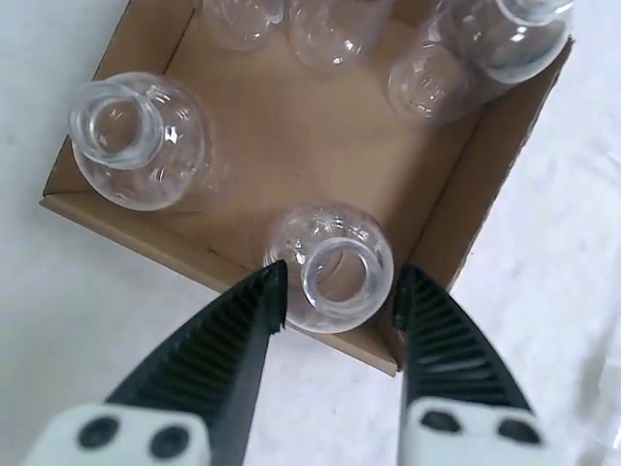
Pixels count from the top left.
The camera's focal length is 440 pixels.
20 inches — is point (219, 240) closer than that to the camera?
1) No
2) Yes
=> 2
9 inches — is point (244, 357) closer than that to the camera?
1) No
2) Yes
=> 2
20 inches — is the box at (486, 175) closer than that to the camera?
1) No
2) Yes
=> 2
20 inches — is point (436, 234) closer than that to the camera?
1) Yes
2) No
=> 1
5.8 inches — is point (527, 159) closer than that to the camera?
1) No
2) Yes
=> 1
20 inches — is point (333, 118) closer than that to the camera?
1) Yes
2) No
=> 1
